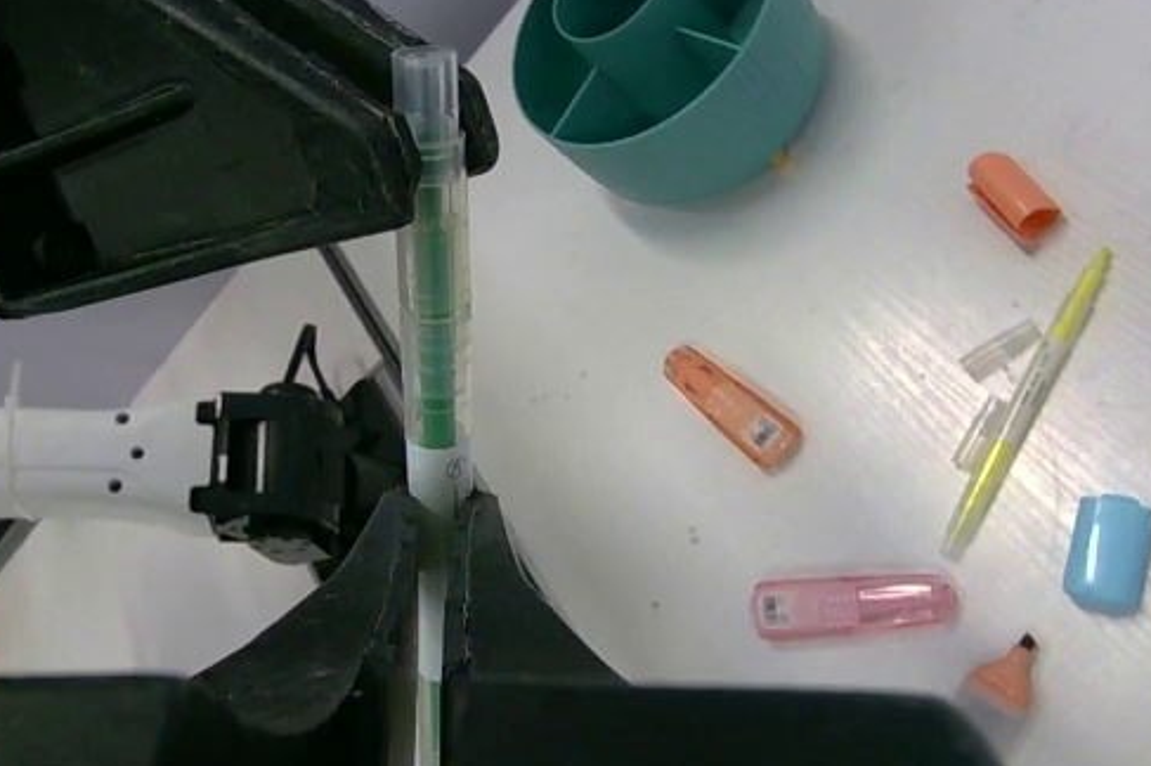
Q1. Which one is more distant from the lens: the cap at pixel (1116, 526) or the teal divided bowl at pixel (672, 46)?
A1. The teal divided bowl is deeper.

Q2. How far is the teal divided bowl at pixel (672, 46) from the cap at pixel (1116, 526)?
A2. approx 11 in

